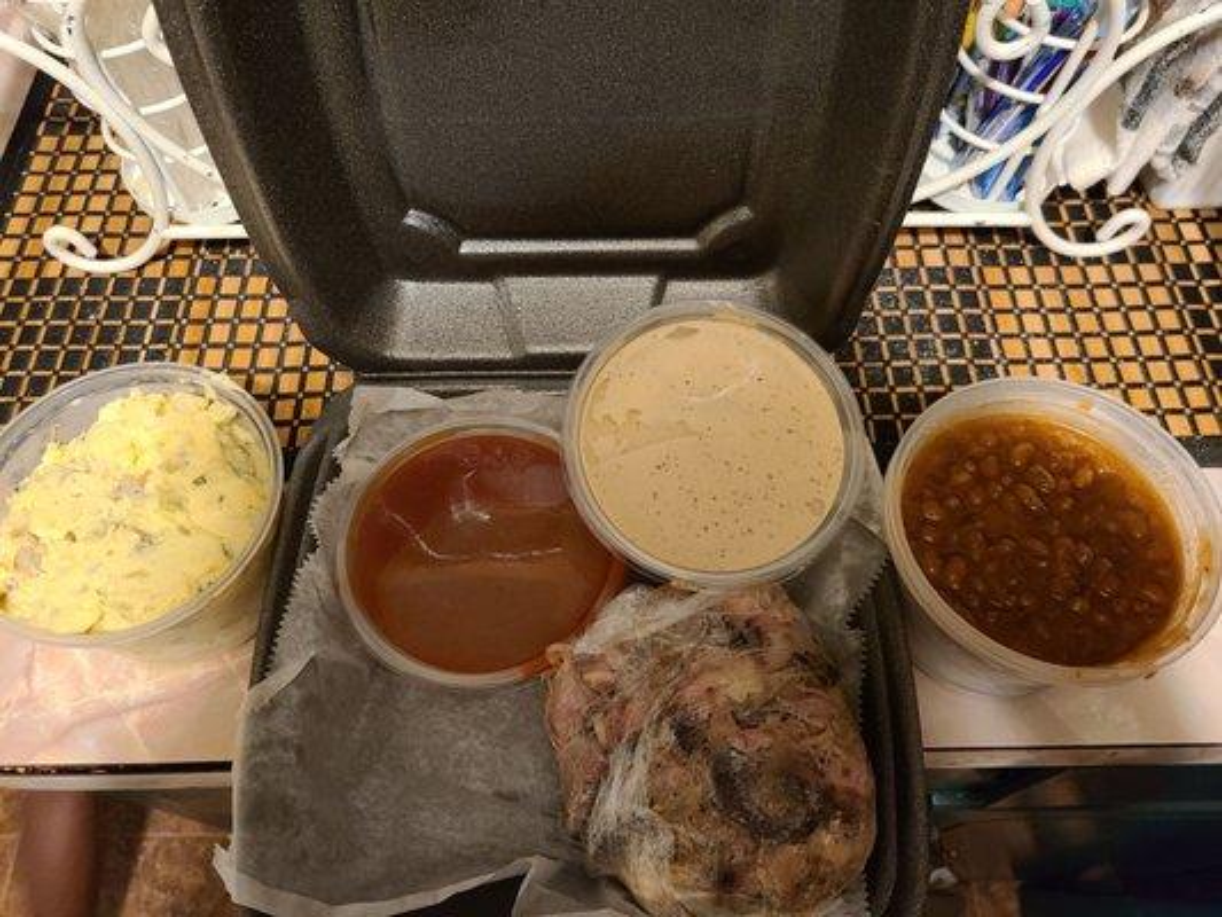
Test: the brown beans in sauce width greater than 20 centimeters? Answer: no
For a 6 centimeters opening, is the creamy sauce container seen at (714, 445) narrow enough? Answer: no
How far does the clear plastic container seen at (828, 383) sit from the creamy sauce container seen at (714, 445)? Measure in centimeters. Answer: 5.0
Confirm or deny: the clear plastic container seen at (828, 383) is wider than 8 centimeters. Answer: yes
